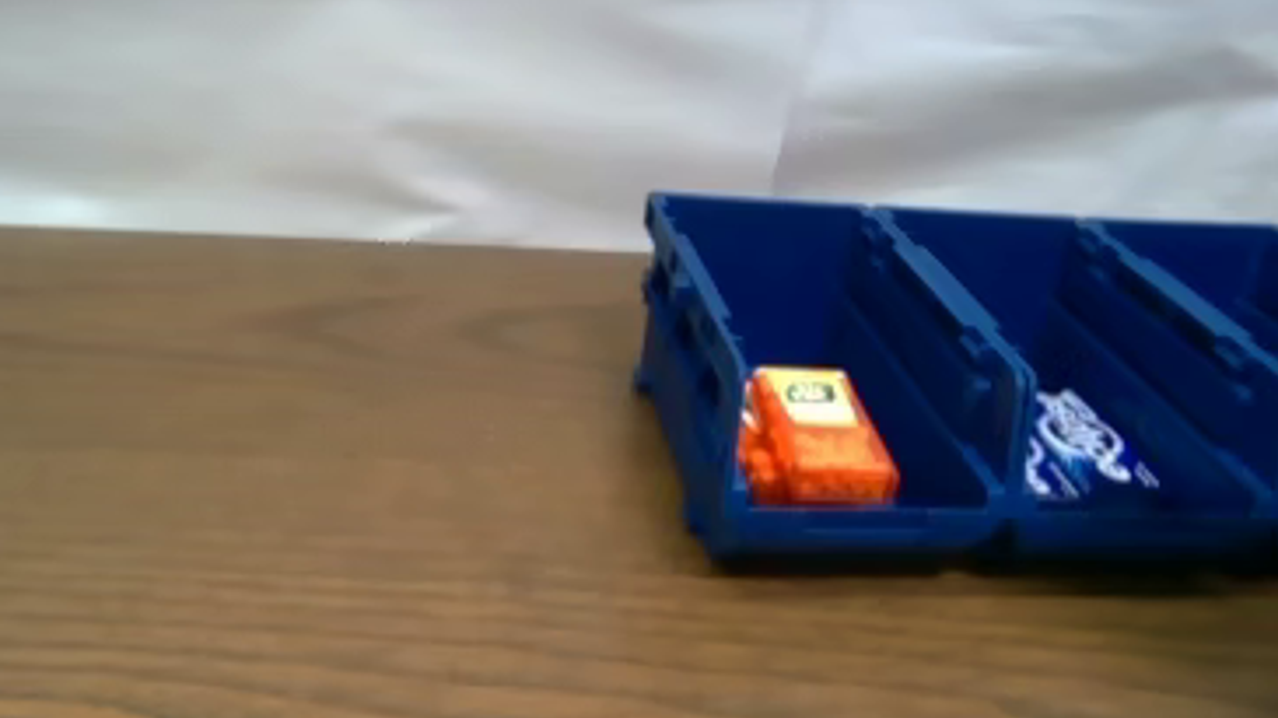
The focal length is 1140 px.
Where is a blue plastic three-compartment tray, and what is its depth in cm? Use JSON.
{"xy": [1262, 369], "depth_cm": 39.2}
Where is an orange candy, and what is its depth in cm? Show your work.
Location: (817, 439)
Edge pixels: (758, 436), (877, 436)
Span in the image = 877 - 758 = 119 px
Actual span: about 4.2 cm
Depth = focal length * actual span / span in the image = 1140 * 4.2 / 119 = 40.2 cm
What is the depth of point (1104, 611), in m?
0.401
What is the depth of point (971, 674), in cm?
36.6
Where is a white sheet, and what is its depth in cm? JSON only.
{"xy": [397, 15], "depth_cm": 55.5}
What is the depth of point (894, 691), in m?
0.357
